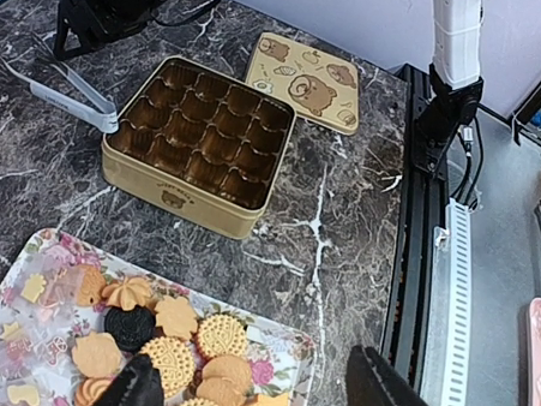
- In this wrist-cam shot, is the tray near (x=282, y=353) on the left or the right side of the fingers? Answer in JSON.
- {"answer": "right"}
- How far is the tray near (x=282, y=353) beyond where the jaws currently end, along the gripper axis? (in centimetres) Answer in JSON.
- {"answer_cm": 19.2}
